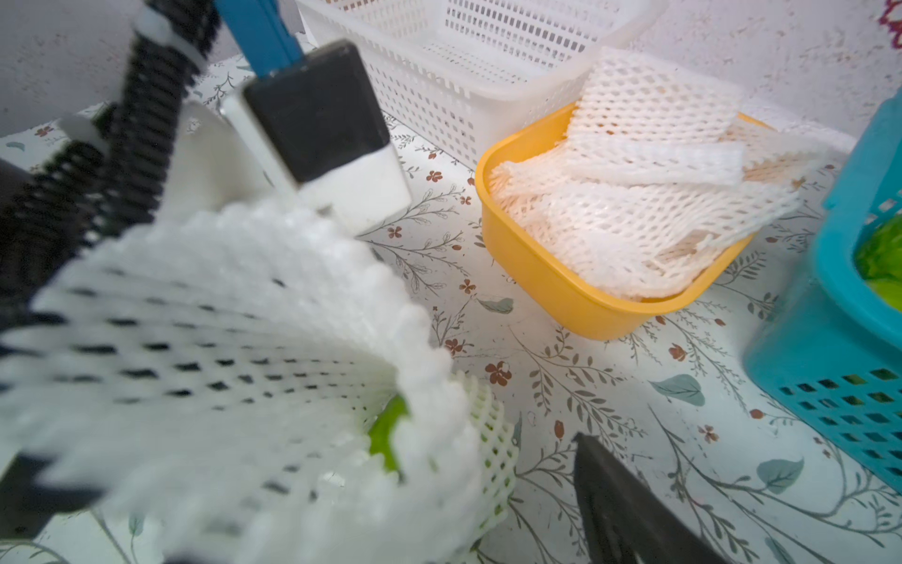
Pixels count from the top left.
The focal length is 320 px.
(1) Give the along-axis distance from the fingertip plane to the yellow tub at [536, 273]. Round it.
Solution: 0.13m
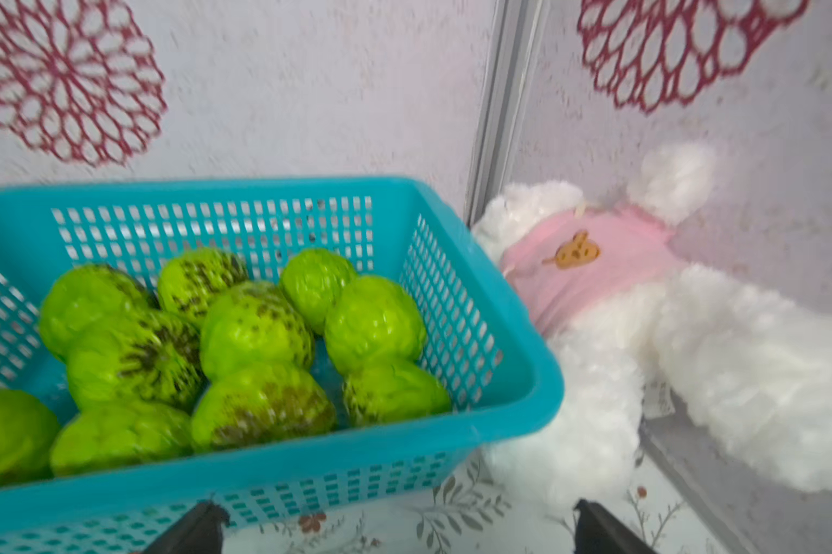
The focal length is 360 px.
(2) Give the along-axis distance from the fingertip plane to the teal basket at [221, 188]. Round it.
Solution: 0.26m
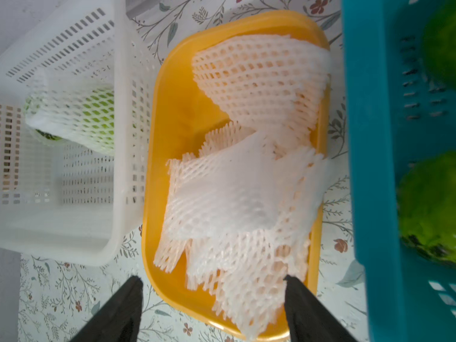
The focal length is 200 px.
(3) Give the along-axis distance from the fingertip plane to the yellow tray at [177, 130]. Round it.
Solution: 0.17m
